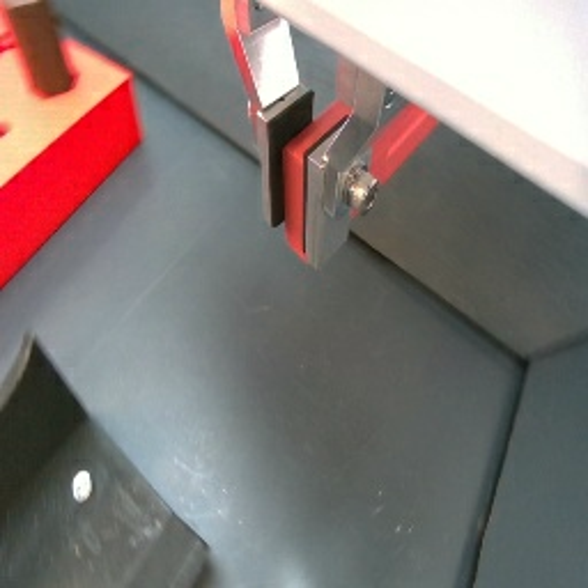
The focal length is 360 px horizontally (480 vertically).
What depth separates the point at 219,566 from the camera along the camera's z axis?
193 mm

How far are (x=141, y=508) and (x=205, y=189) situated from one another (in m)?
0.20

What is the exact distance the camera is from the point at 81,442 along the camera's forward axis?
0.685 ft

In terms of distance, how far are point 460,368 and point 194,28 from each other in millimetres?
333

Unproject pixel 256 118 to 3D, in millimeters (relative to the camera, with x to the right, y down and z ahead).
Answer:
(-11, -47, 128)

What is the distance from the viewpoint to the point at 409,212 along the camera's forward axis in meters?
0.28

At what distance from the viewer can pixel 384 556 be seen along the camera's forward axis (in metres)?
0.20

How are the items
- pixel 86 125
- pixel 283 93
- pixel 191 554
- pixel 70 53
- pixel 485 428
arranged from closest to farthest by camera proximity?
pixel 283 93, pixel 191 554, pixel 485 428, pixel 86 125, pixel 70 53

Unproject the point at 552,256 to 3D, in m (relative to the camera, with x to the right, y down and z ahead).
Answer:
(0.183, -0.020, 0.245)

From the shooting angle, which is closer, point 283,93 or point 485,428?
point 283,93

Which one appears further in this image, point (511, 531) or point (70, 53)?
point (70, 53)

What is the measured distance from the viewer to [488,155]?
256 mm

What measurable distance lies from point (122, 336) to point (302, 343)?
126 mm

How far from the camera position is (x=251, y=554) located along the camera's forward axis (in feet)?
0.65

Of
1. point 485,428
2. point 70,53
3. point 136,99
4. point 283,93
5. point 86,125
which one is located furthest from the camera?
point 136,99

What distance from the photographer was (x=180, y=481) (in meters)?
0.21

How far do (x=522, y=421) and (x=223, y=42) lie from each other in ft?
1.11

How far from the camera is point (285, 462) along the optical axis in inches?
8.68

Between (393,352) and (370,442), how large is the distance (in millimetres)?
56

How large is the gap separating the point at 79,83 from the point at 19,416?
0.22 metres

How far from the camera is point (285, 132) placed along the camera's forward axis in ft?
0.43

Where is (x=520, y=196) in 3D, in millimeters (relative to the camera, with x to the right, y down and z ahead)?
(164, -52, 250)

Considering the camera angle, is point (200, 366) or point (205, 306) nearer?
point (200, 366)
